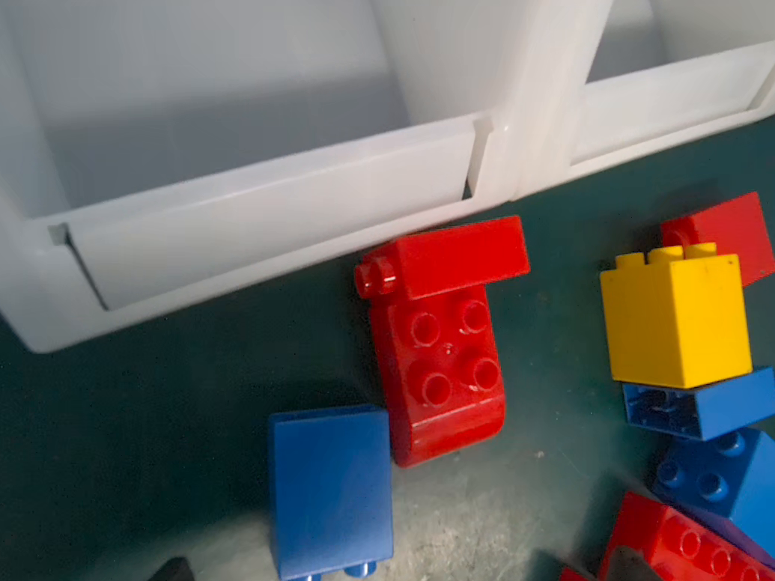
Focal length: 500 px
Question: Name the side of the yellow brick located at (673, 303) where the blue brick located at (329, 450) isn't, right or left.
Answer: right

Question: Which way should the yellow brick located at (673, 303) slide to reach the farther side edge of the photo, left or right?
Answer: left

